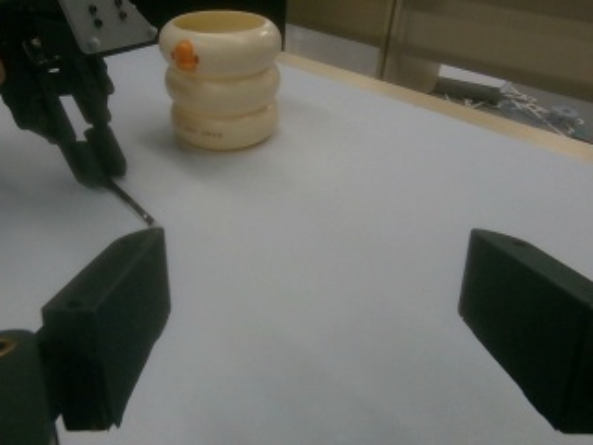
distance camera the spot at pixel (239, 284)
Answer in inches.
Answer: 9.6
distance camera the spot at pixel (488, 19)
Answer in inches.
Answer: 58.2
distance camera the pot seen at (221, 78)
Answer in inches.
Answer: 12.5
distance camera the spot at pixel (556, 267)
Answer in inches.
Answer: 3.3
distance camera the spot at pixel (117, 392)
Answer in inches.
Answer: 2.7
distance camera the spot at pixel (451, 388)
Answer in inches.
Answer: 7.8
